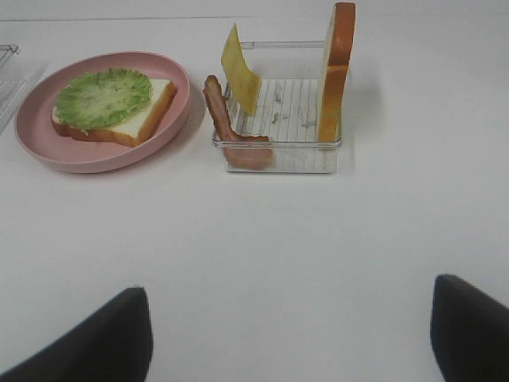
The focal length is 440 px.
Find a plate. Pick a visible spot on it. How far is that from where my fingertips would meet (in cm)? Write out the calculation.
Where the fingertips would meet: at (284, 311), depth: about 12.0 cm
Plate: at (64, 154), depth: about 51.1 cm
Forward = object depth - fingertip depth = 51.1 - 12.0 = 39.1 cm
Right of the fingertips: about -25.1 cm
Down from the fingertips: about -7.9 cm
Distance = sqrt(forward^2 + right^2 + down^2) = sqrt(39.1^2 + (-25.1)^2 + (-7.9)^2) = 47.1 cm
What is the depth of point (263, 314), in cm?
37.5
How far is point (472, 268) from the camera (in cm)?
39.1
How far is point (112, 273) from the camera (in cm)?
41.1
